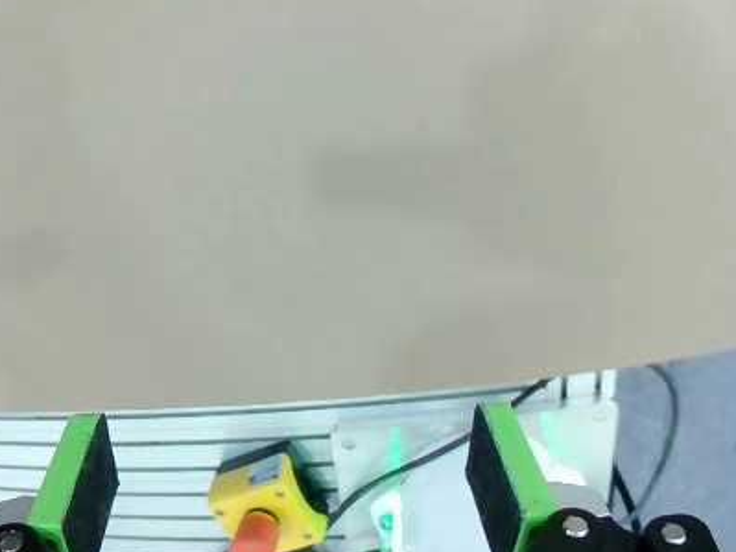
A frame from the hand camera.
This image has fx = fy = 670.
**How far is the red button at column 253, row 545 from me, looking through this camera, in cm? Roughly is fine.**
approx. 48 cm

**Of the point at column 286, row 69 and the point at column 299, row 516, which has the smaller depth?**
the point at column 286, row 69

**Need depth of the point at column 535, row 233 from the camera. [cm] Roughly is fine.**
approx. 34 cm

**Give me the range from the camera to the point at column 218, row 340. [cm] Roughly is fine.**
approx. 37 cm

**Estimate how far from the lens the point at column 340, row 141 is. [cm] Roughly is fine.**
approx. 32 cm

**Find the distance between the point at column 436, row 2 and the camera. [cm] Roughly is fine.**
approx. 30 cm

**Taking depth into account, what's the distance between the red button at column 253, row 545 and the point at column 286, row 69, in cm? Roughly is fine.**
approx. 36 cm

